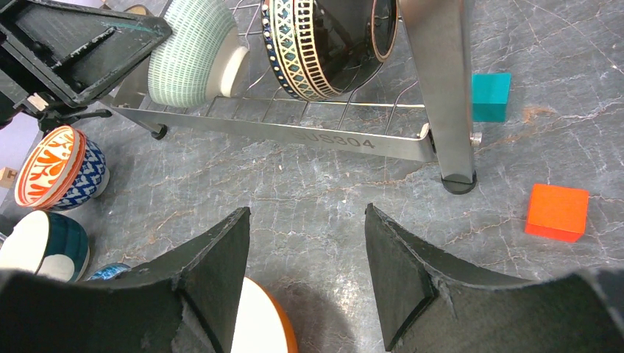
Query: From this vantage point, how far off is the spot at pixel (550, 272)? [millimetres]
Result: Maybe 187 mm.
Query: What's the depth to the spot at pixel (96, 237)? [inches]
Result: That's 16.4 in.
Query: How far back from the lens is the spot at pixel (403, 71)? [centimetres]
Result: Roughly 28.7 cm from the viewpoint.
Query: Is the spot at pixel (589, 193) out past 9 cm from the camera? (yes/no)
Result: yes
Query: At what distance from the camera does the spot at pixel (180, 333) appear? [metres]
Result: The camera is 0.069 m from the spot at pixel (180, 333).
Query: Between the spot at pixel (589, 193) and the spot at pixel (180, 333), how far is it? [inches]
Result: Roughly 9.3 in.
